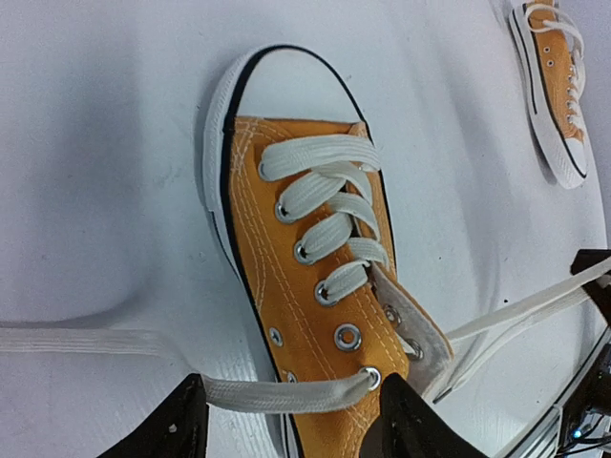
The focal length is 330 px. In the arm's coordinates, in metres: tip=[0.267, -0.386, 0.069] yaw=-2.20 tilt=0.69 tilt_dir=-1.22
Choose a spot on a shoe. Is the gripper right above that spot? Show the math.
Shoe: pixel (555, 71)
Going straight down, the gripper lands at: (285, 376)
Gap right in the picture: about 0.311 m
Gap up in the picture: about 0.235 m
Picture right, in the arm's axes = (cos(yaw), sin(yaw)) = (cos(-2.20), sin(-2.20)) = (-0.589, -0.808)
Picture up, in the arm's axes = (-sin(yaw), cos(yaw)) = (0.808, -0.589)
Move = gap right * picture right + gap up * picture up = 0.311 * (-0.589, -0.808) + 0.235 * (0.808, -0.589) = (0.007, -0.390) m
Goal = tip + move = (0.267, -0.386) + (0.007, -0.390) = (0.274, -0.776) m
Distance to move = sqrt(0.007^2 + (-0.390)^2) = 0.390 m
Lined up (within 0.02 m)? 0.390 >= 0.02, so no
